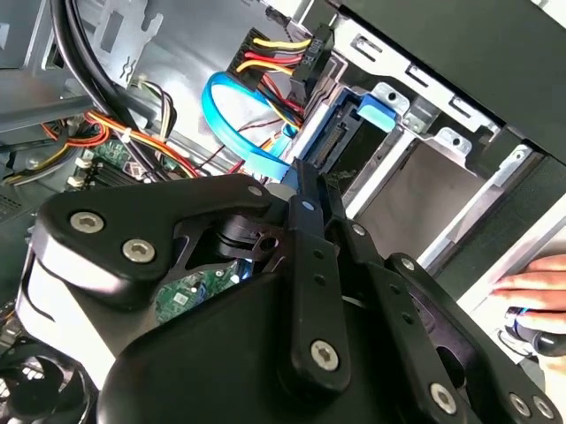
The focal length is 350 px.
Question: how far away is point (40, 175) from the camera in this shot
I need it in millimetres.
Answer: Around 314 mm.

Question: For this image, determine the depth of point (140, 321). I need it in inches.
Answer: Around 2.7 in.

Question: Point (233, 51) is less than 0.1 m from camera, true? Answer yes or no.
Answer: No.

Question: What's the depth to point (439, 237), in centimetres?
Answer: Around 16.6 cm.

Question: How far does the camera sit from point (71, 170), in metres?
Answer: Around 0.328 m.

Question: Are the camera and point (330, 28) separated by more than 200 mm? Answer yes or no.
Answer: No.

